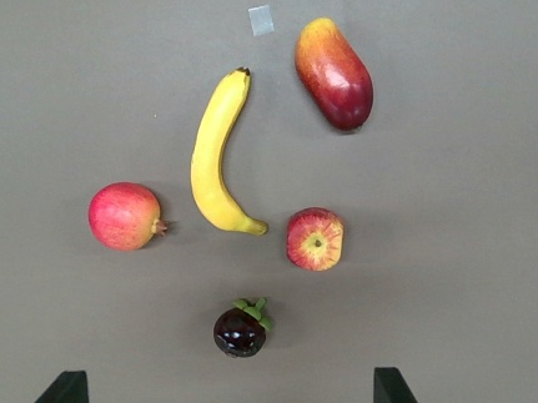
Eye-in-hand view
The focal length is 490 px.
1. Does the small red apple seen at (315, 232) surpass 10 cm in width?
no
2. How long is the red-yellow mango-like fruit seen at (331, 70) from one end to the other?
11.6 cm
